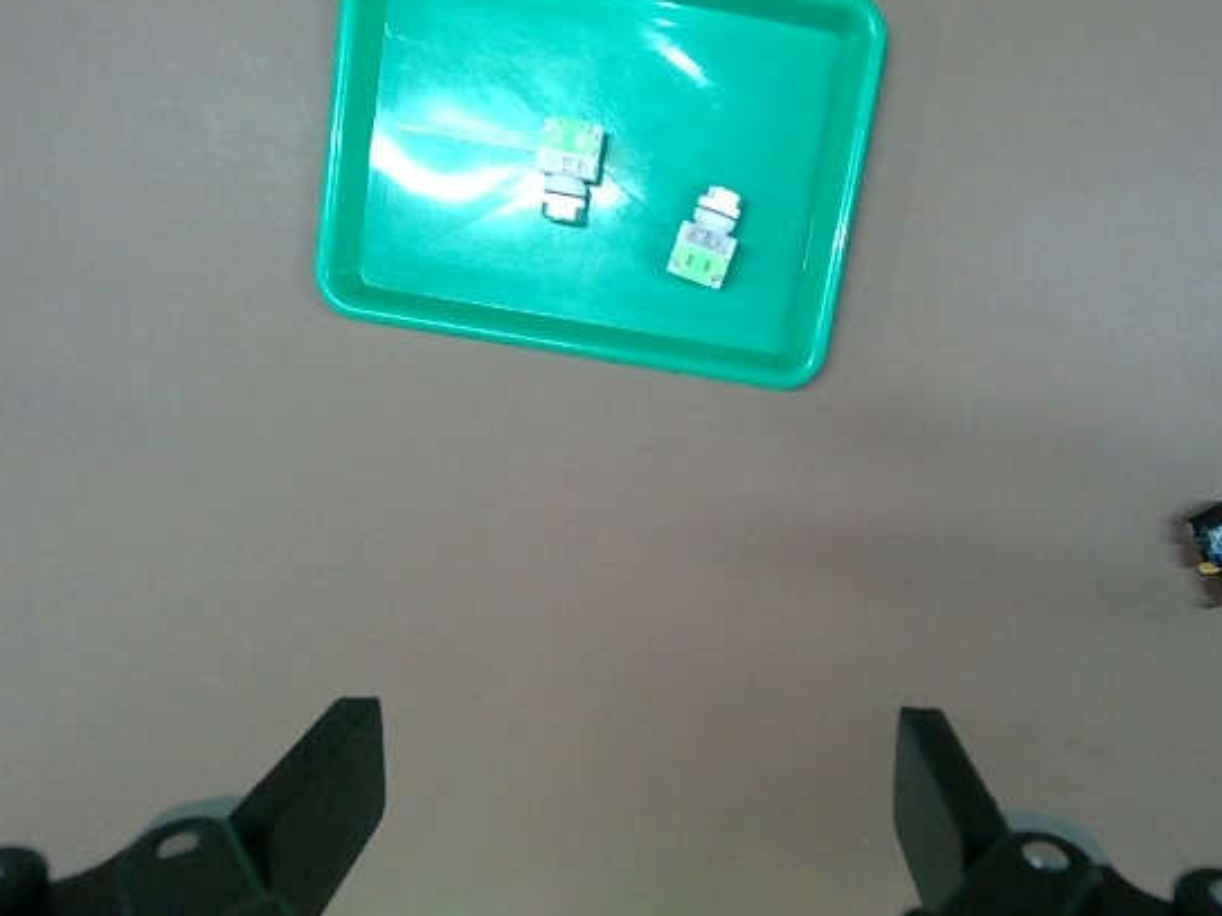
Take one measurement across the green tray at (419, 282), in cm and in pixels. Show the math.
Actual size: about 33.6 cm
Opposite edges: (332, 104), (855, 199)
Size in pixels = sqrt((855 - 332)^2 + (199 - 104)^2) = 532 px
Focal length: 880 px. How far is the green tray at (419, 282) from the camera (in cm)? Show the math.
Distance = focal length * actual size / size in pixels = 880 * 33.6 / 532 = 55.6 cm
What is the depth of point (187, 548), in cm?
61.7
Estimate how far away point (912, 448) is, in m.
0.616
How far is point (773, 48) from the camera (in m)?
0.564
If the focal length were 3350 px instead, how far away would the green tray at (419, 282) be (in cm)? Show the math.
Distance = focal length * actual size / size in pixels = 3350 * 33.6 / 532 = 211.6 cm
